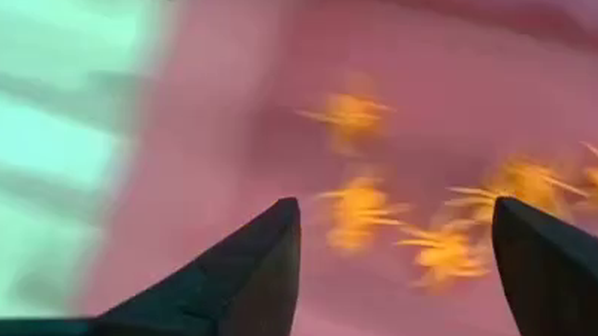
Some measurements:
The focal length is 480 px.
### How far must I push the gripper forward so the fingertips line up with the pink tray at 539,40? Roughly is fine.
9 cm along the approach axis.

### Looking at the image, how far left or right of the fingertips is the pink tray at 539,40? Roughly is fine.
Estimate: 6 cm to the right.

